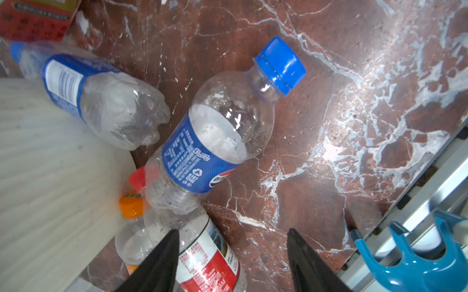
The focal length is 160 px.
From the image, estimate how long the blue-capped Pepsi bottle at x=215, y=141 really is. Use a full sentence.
The longest measurement of the blue-capped Pepsi bottle at x=215, y=141 is around 15.1 centimeters.

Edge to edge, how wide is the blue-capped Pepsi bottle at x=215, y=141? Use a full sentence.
The breadth of the blue-capped Pepsi bottle at x=215, y=141 is about 6.0 centimeters.

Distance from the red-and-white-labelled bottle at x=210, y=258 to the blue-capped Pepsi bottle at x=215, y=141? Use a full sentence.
The segment joining the blue-capped Pepsi bottle at x=215, y=141 and the red-and-white-labelled bottle at x=210, y=258 has a length of 12.5 centimeters.

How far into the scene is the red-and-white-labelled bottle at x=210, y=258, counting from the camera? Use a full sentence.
The camera's distance to the red-and-white-labelled bottle at x=210, y=258 comes out to 16.6 centimeters.

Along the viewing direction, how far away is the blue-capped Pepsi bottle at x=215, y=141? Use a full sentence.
The z-distance from the camera to the blue-capped Pepsi bottle at x=215, y=141 is 10.8 centimeters.

